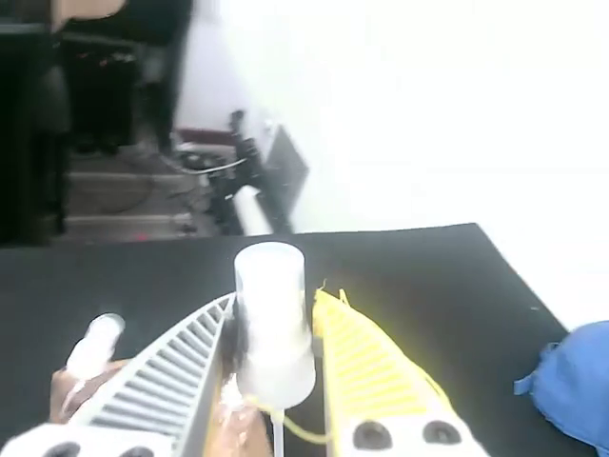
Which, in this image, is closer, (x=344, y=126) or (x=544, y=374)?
(x=544, y=374)

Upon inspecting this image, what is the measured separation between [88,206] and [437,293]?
1320mm

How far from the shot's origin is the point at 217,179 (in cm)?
173.1

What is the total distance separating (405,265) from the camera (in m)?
0.680

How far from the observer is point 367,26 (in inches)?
40.32

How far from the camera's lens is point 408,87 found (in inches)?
37.00

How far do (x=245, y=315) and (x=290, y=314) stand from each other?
1.3 centimetres

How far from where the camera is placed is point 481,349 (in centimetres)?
59.5

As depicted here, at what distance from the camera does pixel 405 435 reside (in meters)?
0.075

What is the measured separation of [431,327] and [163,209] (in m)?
1.268

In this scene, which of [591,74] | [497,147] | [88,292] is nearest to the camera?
[88,292]

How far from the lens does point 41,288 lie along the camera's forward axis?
0.455m

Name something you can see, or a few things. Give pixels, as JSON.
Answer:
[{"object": "thin dip tube", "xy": [278, 434]}]

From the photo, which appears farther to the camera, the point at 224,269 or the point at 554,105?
the point at 554,105

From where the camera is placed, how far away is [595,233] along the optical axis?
26.65 inches

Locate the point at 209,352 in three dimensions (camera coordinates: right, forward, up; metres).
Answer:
(-0.019, 0.101, -0.030)

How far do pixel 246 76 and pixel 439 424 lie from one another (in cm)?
166.4

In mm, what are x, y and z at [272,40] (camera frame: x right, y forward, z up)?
(-68, 1413, 590)
